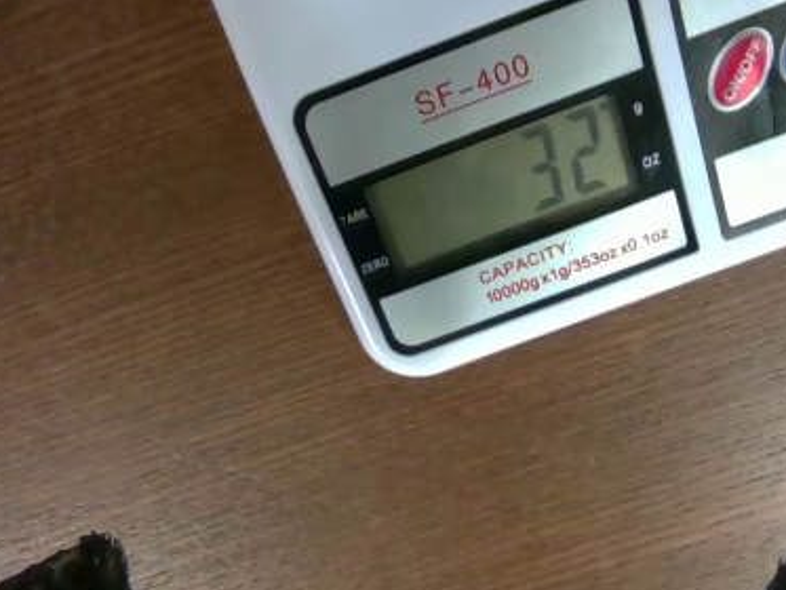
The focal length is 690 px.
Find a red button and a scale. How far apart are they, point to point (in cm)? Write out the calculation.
Red button: pixel (742, 66), depth ≈ 13.3 cm
Scale: pixel (570, 131), depth ≈ 13.6 cm
Offset across the image ≈ 3.6 cm
Depth offset = 13.6 - 13.3 = 0.3 cm
Distance = √(offset across the image² + depth offset²) = √(3.6² + 0.3²) = 3.6 cm
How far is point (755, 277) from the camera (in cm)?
16.2
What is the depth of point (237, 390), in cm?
16.6
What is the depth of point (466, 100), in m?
0.132
